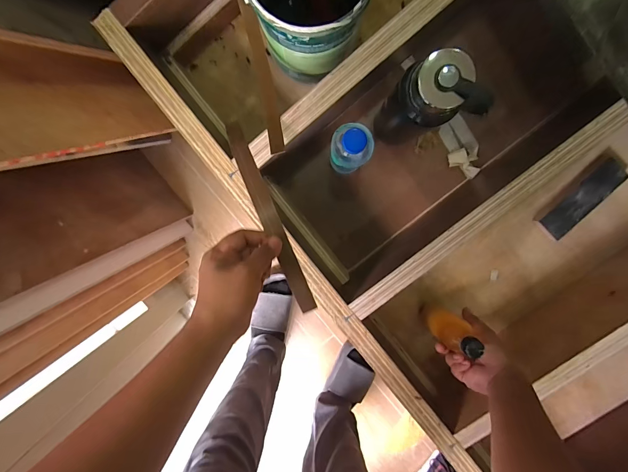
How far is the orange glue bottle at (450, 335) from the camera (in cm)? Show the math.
Edge pixels: (426, 310), (482, 355)
True size: about 12.1 cm
Size in pixels = sqrt((482 - 426)^2 + (355 - 310)^2) = 72 px
Focal length: about 320 px
Distance from the camera = focal length * true size / size in pixels = 320 * 12.1 / 72 = 53.8 cm
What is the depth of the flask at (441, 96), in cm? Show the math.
Edge pixels: (374, 133), (491, 92)
True size: about 18.6 cm
Size in pixels = sqrt((491 - 374)^2 + (133 - 92)^2) = 124 px
Distance from the camera = focal length * true size / size in pixels = 320 * 18.6 / 124 = 48.0 cm
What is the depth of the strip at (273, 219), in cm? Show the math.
Edge pixels: (230, 123), (308, 312)
True size: about 25.1 cm
Size in pixels = sqrt((308 - 230)^2 + (312 - 123)^2) = 204 px
Distance from the camera = focal length * true size / size in pixels = 320 * 25.1 / 204 = 39.4 cm
